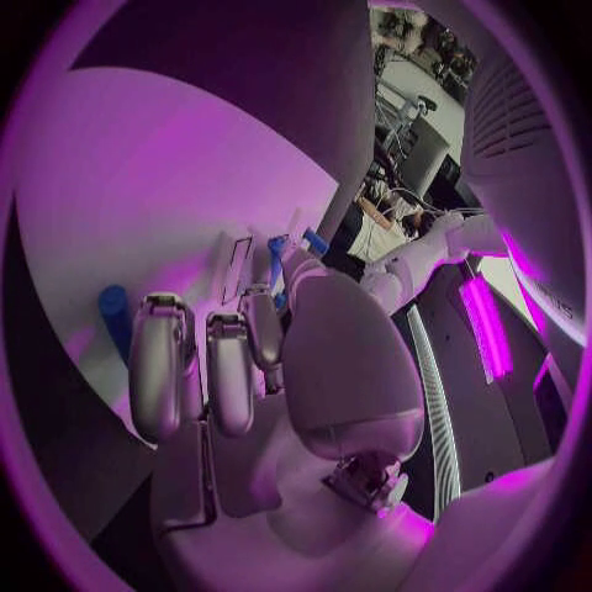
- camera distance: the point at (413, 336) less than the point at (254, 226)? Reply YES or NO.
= NO
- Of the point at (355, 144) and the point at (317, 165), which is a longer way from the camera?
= point at (355, 144)
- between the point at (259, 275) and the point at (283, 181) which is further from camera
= point at (259, 275)
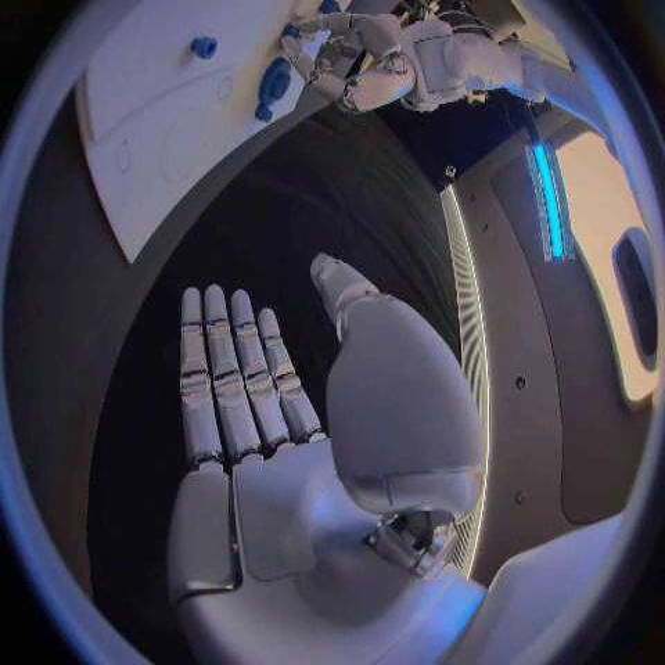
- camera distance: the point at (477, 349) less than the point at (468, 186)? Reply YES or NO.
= YES
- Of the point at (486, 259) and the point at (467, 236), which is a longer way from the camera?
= point at (467, 236)
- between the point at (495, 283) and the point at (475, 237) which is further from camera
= point at (475, 237)
